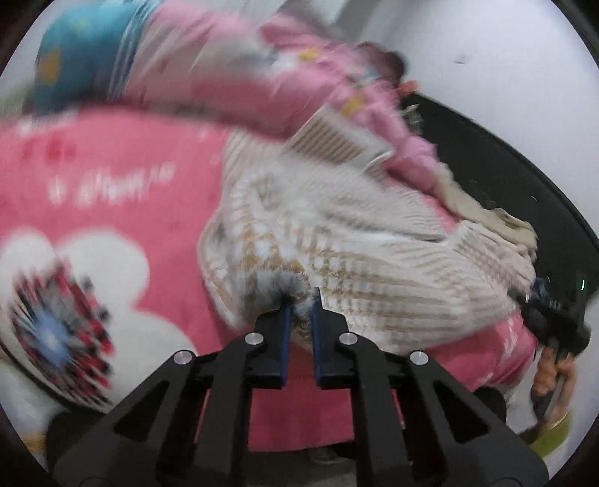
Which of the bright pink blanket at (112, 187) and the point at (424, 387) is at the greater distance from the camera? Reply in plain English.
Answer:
The bright pink blanket at (112, 187) is further.
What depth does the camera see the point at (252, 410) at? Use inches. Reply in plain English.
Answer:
The point at (252, 410) sits about 4.9 inches away.
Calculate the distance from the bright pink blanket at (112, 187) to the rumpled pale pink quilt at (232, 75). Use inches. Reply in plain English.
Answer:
I'd say 13.9 inches.
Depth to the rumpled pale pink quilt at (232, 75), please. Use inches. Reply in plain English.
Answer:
15.1 inches or so.
